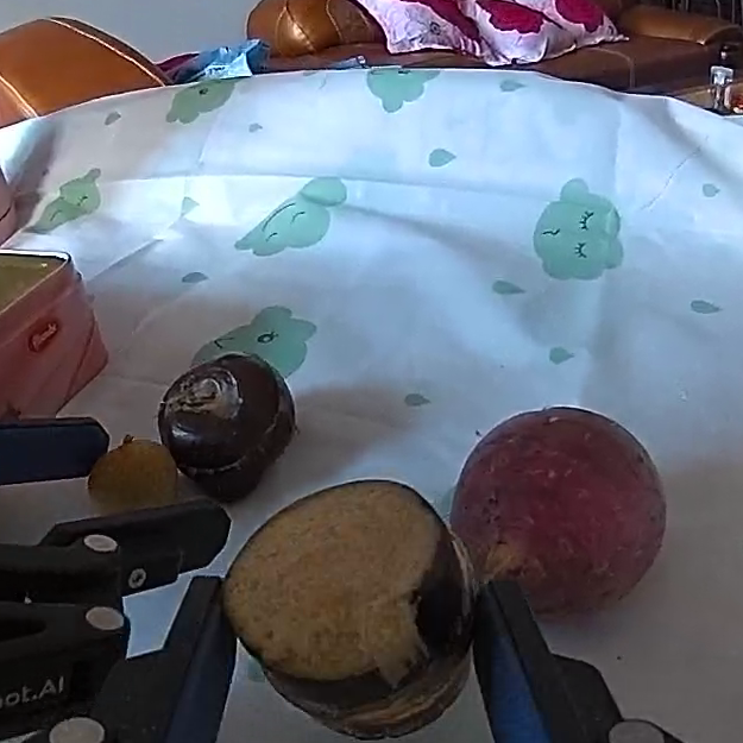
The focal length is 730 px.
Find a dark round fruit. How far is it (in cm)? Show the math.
Pixel: (225, 419)
Edge pixels: (182, 471), (273, 368)
Apparent span = sqrt((273 - 182)^2 + (471 - 368)^2) = 137 px
Physical span: about 4.2 cm
Distance from the camera = focal length * physical span / apparent span = 730 * 4.2 / 137 = 22.4 cm
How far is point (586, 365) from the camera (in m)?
0.25
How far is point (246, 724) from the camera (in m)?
0.16
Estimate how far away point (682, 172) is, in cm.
31.5
